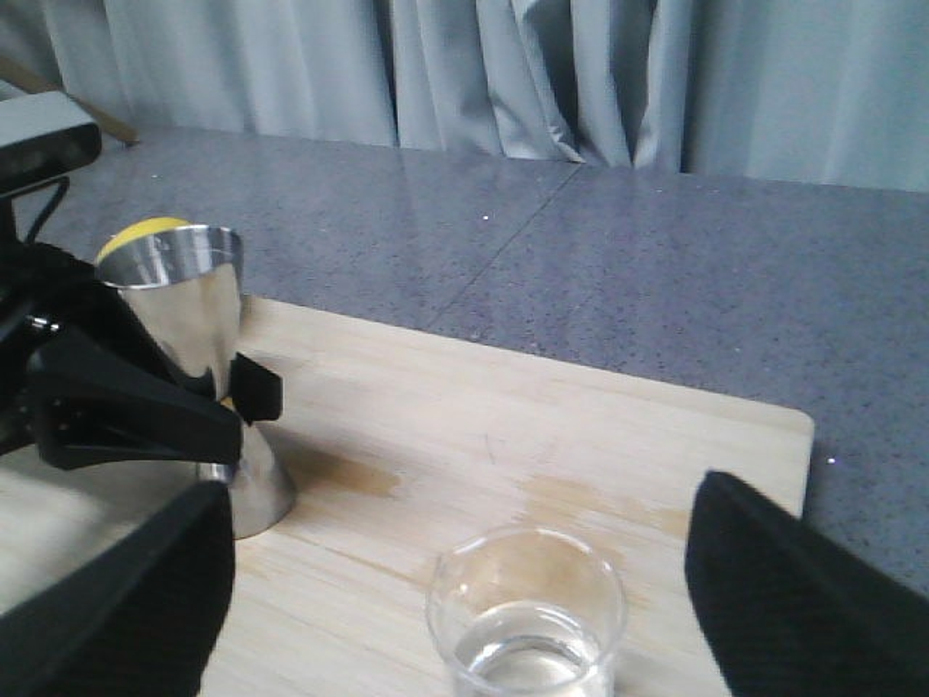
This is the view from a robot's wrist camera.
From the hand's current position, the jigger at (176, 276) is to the left.
